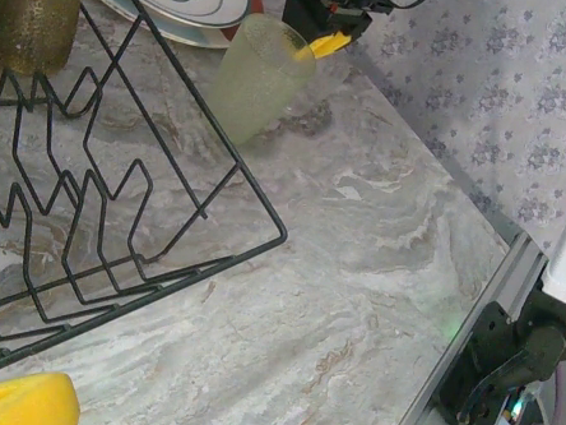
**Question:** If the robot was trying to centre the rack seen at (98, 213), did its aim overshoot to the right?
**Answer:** yes

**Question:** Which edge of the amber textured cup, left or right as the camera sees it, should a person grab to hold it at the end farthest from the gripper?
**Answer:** left

